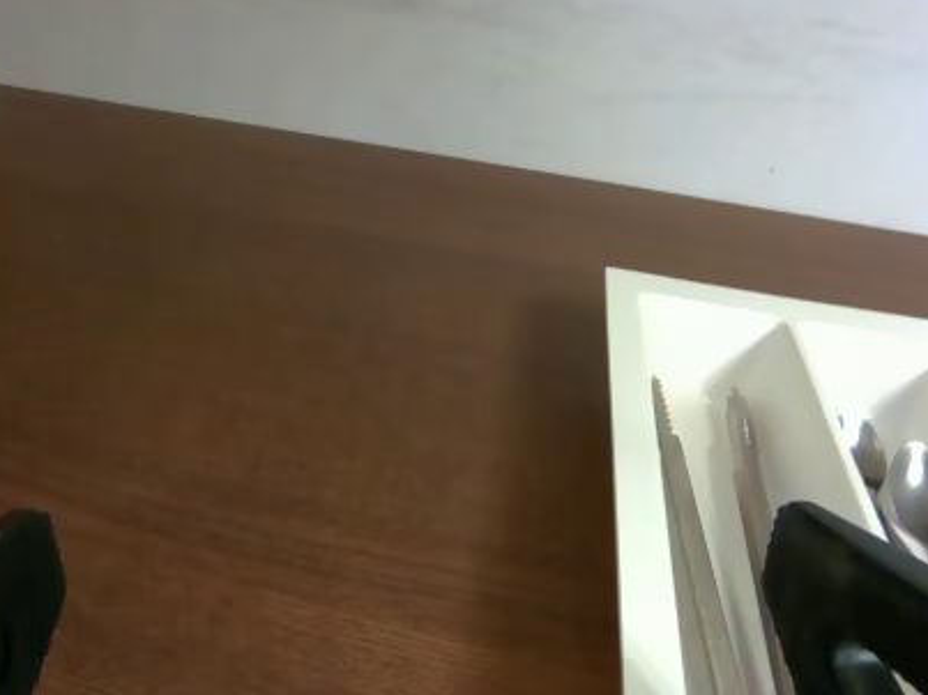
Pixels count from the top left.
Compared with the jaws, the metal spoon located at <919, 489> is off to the right.
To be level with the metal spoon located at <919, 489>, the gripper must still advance 18 cm.
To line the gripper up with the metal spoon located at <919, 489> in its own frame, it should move 22 cm right and 15 cm down.
